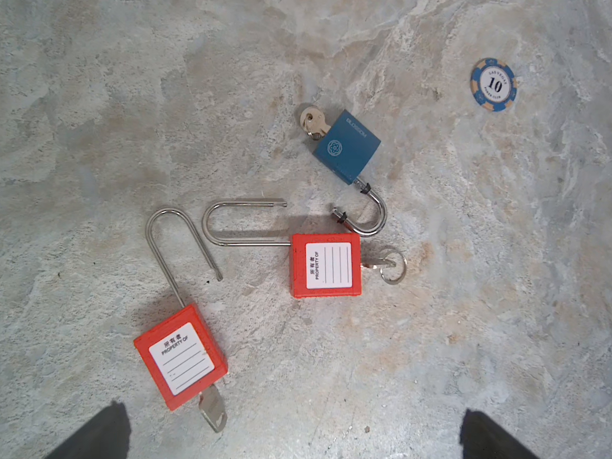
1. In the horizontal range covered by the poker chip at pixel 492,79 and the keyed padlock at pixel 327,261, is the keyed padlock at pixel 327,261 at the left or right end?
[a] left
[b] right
[a]
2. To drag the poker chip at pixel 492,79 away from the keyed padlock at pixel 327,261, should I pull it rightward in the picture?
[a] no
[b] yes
[b]
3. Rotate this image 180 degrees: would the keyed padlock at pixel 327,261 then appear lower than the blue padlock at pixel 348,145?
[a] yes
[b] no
[b]
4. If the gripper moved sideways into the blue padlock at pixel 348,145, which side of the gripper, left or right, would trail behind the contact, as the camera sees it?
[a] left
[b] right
[a]
